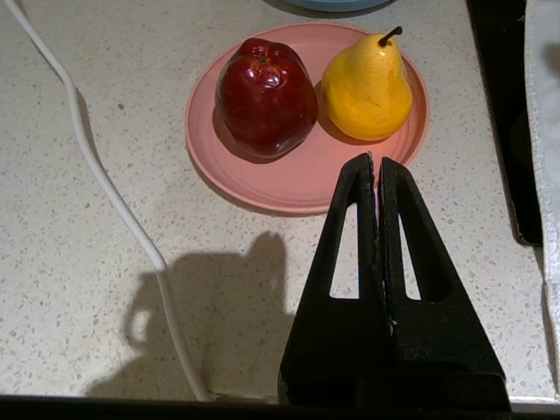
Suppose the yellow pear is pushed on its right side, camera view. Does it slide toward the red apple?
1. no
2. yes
2
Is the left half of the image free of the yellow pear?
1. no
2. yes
2
